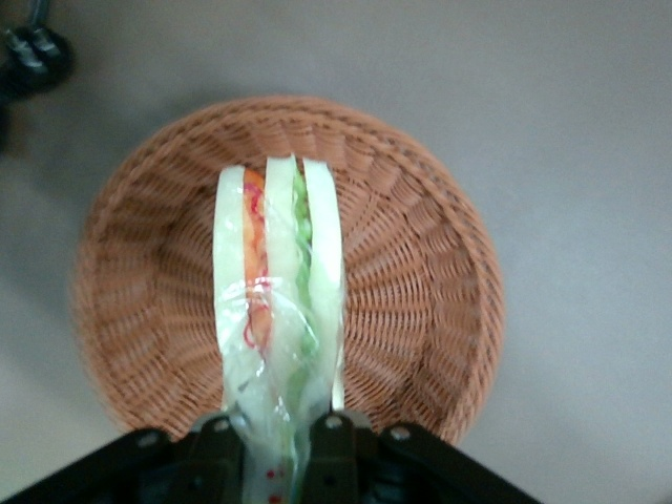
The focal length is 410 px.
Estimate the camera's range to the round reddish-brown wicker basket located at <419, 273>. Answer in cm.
30.3
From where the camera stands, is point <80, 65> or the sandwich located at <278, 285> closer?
sandwich located at <278, 285>
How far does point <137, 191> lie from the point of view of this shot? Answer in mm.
265
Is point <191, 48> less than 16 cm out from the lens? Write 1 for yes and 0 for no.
0
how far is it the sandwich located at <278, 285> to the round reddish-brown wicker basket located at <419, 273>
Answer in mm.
193
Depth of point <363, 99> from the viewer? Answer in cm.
29.2
